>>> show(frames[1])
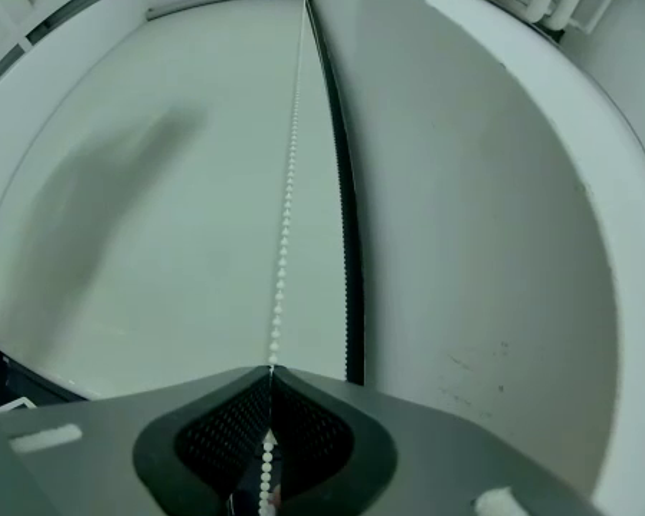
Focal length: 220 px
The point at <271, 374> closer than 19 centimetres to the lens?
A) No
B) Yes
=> B
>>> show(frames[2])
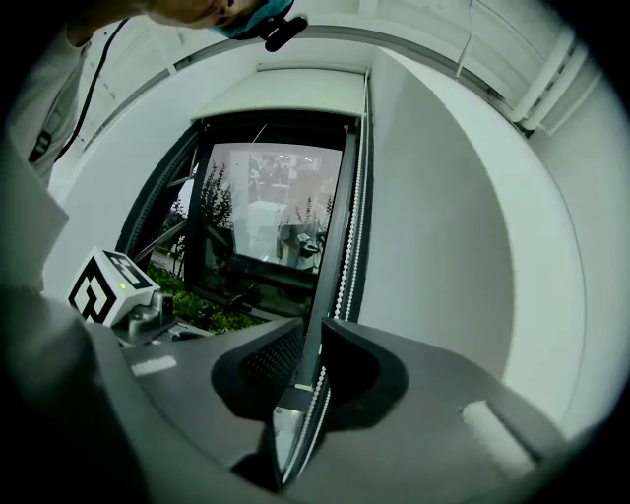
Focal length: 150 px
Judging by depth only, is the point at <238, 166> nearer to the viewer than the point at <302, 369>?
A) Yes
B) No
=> B
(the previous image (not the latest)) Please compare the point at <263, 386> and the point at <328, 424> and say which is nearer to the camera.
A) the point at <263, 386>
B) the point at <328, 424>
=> B
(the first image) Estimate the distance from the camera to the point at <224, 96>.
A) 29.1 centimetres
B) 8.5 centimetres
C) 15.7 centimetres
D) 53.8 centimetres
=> A
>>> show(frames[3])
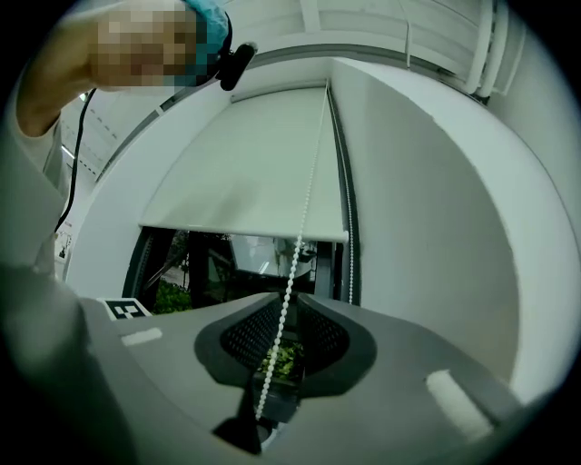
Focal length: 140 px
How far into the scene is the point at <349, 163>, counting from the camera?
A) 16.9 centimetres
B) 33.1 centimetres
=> B
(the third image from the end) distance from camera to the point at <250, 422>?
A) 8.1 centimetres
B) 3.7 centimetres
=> A
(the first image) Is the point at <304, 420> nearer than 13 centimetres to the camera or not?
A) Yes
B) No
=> A
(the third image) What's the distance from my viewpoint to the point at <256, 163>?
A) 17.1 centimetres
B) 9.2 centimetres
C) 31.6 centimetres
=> C
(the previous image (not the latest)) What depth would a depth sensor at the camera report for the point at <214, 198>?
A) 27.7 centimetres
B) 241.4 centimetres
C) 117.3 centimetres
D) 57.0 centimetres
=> D
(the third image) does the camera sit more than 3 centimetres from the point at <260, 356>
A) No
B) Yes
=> B
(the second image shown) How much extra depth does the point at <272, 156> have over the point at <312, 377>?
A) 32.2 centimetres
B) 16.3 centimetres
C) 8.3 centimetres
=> A
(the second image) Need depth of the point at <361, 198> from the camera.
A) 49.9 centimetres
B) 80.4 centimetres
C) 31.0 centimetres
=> C
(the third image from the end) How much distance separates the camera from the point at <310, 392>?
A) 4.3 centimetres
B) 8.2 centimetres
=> B
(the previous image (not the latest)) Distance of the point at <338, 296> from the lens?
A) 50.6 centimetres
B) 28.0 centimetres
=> B
